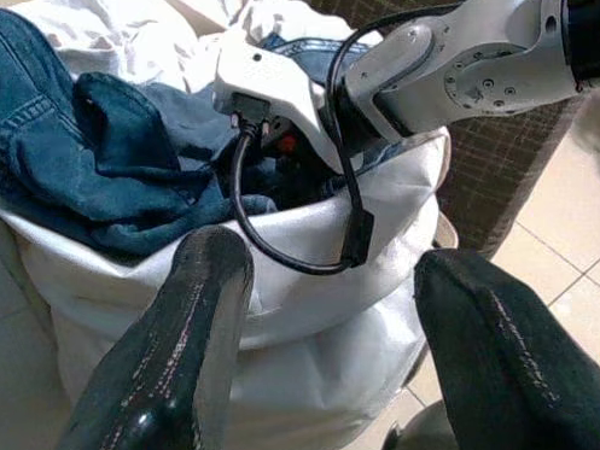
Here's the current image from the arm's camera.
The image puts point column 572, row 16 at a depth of 21.1 cm.
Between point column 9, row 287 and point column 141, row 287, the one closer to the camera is point column 141, row 287.
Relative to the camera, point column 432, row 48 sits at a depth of 25.5 cm.
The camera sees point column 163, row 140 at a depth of 32.9 cm.
